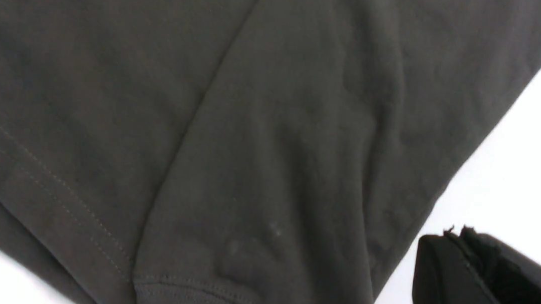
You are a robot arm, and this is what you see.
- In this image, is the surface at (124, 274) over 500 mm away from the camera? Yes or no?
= no
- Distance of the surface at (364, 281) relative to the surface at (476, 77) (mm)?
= 142
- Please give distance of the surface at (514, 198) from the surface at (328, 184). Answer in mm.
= 121
